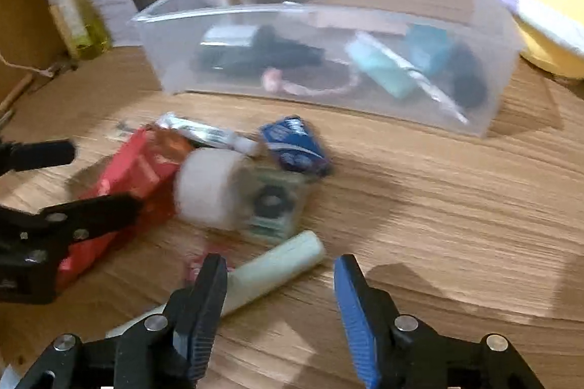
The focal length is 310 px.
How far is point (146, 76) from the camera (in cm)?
29.2
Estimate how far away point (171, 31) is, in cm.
19.6
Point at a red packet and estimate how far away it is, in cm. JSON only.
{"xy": [144, 167], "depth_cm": 16.6}
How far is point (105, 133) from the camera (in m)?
0.239
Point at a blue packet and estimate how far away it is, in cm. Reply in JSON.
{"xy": [290, 141], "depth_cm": 18.5}
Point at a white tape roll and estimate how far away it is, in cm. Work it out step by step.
Location: (214, 181)
Endpoints: (208, 227), (219, 149)
Span in pixels = sqrt((219 - 208)^2 + (227 - 149)^2) = 79 px
Physical span ≈ 3.7 cm
Distance from the camera = focal length * physical span / span in pixels = 310 * 3.7 / 79 = 14.5 cm
